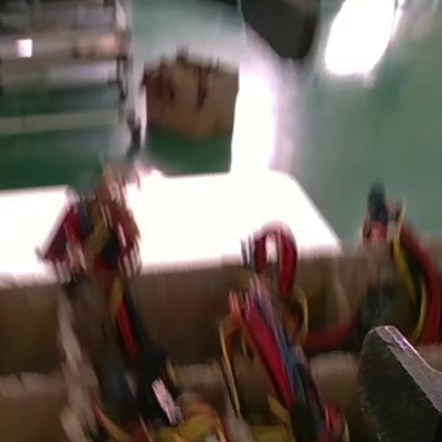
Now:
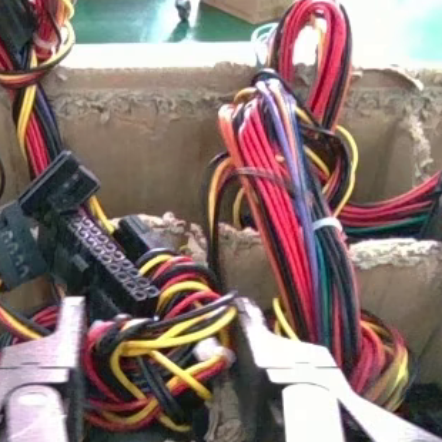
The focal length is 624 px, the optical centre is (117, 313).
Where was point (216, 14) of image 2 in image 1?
[162, 134]
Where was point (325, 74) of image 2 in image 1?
[284, 273]
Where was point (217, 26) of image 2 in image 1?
[166, 144]
